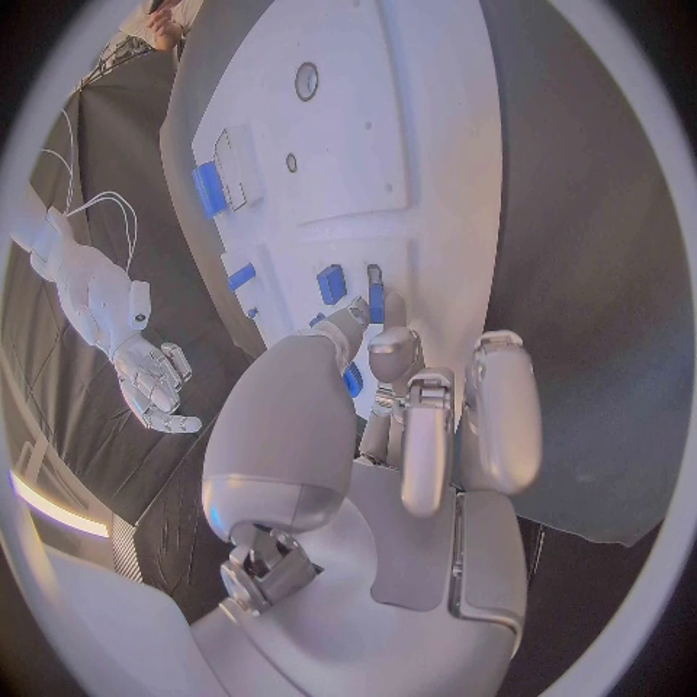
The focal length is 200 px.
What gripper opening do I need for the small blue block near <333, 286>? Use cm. 2.1 centimetres or so.
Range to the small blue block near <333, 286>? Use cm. Roughly 15.0 centimetres.
